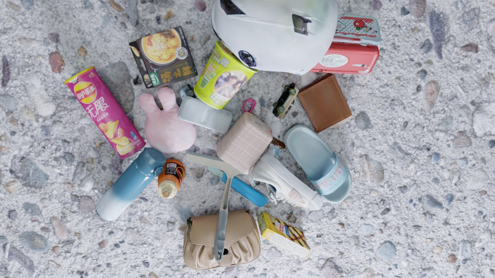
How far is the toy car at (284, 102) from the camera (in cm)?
85.4
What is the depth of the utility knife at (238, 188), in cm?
92.2
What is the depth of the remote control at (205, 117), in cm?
81.6
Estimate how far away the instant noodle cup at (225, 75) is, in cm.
79.5
